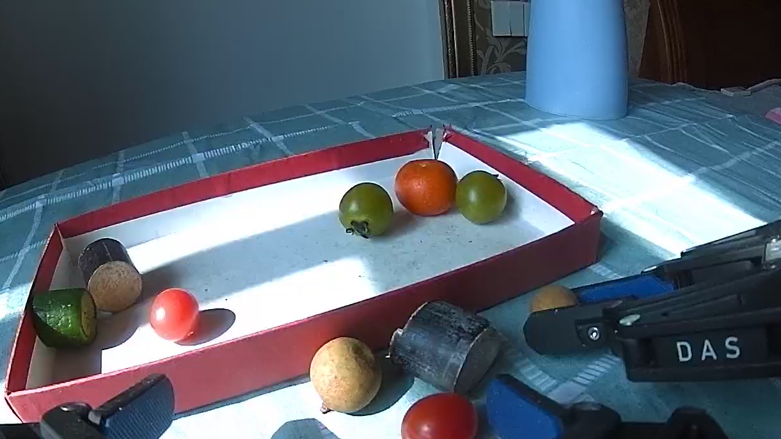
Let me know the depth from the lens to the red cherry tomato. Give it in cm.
15.5 cm
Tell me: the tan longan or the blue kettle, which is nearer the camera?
The tan longan
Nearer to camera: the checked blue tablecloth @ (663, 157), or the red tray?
The red tray
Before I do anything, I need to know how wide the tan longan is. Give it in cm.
2.8 cm
